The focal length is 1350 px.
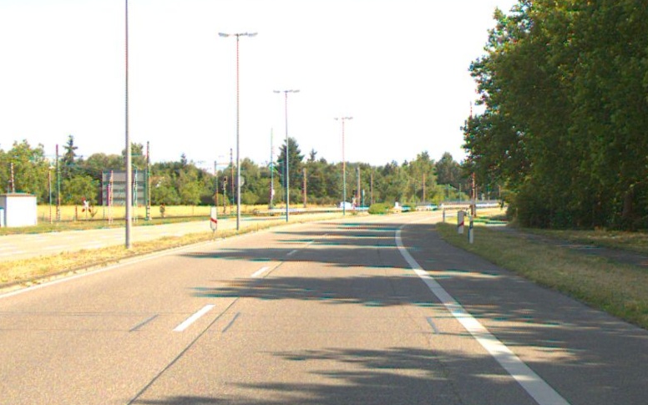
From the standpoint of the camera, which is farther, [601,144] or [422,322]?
[601,144]

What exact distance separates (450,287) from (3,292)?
8.12 metres

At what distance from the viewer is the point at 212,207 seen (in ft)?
202

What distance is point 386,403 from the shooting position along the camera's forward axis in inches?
416

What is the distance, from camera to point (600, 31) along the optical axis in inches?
1952

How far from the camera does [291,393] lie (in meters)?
11.1

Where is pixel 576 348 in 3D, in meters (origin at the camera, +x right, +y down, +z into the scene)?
(2.77, 1.53, 14.72)

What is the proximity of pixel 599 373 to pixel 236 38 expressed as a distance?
61.5 m

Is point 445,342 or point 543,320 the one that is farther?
point 543,320

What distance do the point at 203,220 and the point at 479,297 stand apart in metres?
40.5

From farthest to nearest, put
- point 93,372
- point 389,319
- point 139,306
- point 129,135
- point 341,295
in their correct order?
point 129,135 → point 341,295 → point 139,306 → point 389,319 → point 93,372

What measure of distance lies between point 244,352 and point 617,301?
8536mm

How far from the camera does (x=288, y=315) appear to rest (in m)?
18.7

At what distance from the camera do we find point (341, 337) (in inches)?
614

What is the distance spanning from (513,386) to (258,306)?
356 inches

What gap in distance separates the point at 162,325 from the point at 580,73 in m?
45.1

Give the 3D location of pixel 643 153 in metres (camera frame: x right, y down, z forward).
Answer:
(11.79, -1.73, 49.39)

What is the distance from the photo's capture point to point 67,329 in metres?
16.4

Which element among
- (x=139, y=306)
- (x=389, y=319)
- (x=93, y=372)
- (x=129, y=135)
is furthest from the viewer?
(x=129, y=135)

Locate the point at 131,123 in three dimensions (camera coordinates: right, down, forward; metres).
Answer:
(-5.84, -2.31, 41.27)

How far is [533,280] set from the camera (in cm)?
2759

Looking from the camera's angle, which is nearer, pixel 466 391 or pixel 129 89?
pixel 466 391

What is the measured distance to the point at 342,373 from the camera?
1241cm
